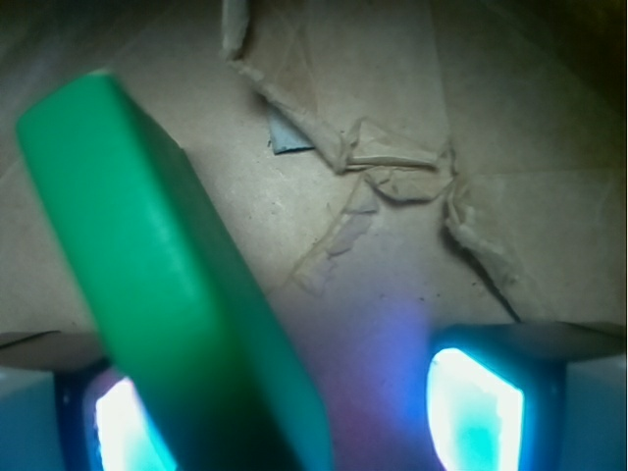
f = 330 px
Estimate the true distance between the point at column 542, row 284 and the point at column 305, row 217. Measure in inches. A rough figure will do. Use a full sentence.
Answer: As the crow flies, the point at column 542, row 284 to the point at column 305, row 217 is 2 inches.
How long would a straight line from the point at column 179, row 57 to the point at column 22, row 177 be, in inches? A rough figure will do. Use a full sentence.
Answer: The point at column 22, row 177 lies at a distance from the point at column 179, row 57 of about 2 inches.
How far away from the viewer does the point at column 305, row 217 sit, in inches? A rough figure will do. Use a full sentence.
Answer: Judging by eye, the point at column 305, row 217 is 3 inches from the camera.
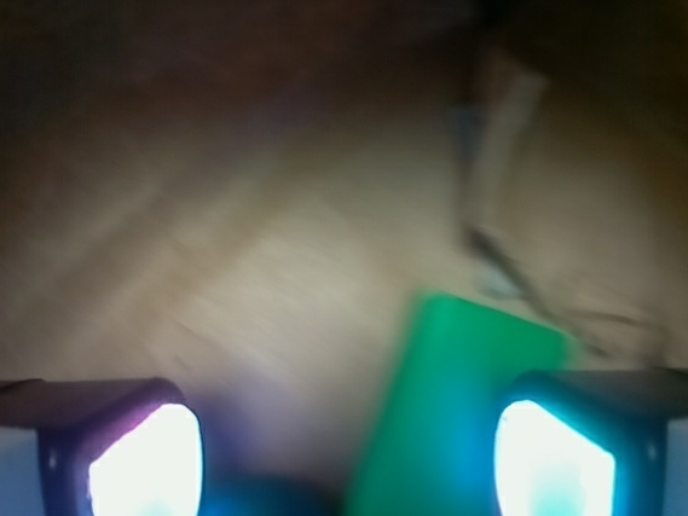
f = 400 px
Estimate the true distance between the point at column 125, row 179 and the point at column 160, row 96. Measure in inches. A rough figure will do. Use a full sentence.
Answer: As the crow flies, the point at column 125, row 179 to the point at column 160, row 96 is 1 inch.
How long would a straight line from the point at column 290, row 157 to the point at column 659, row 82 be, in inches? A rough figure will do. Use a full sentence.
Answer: The point at column 659, row 82 lies at a distance from the point at column 290, row 157 of about 4 inches.
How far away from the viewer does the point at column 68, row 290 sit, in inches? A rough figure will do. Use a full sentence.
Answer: Judging by eye, the point at column 68, row 290 is 3 inches from the camera.
